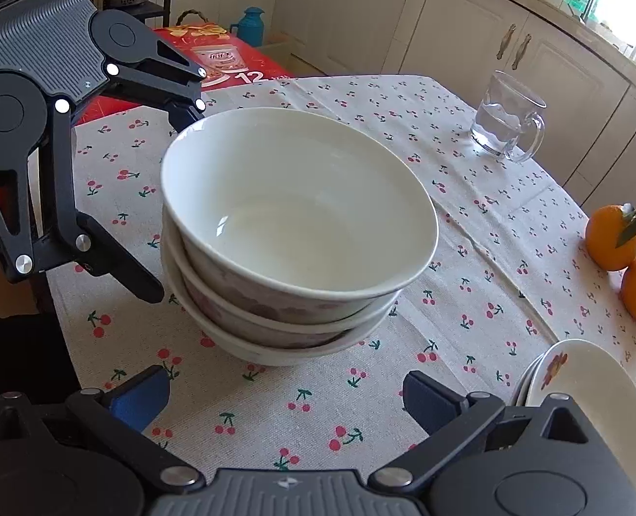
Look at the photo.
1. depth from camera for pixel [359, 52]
139.1 centimeters
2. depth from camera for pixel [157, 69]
17.6 centimeters
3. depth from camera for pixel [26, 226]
10.1 centimeters
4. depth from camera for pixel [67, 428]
6.5 centimeters
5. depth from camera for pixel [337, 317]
12.5 centimeters
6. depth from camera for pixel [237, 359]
18.1 centimeters
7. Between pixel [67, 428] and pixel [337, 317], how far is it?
9.2 centimeters
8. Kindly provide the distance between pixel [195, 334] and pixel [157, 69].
15.5 centimeters
